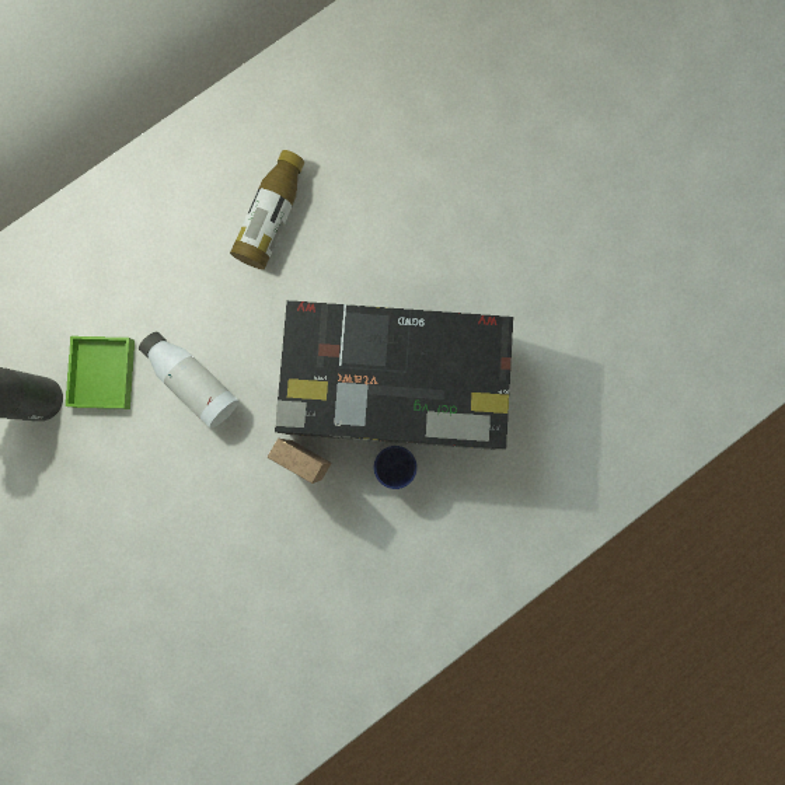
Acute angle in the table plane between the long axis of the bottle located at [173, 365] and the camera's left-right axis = 43 degrees
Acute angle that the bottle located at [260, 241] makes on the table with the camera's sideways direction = 68 degrees
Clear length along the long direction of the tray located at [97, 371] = 7.7 cm
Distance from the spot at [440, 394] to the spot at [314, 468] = 15.1 cm
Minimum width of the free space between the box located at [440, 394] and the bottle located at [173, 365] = 5.8 cm
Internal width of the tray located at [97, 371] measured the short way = 6.2 cm
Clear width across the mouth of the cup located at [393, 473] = 4.3 cm
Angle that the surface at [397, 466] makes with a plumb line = 90 degrees
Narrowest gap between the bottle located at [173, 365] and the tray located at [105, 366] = 1.6 cm
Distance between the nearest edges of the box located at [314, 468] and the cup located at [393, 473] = 5.1 cm
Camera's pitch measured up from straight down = 6 degrees
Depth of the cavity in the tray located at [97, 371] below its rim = 1.4 cm
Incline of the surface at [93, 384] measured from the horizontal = 0 degrees
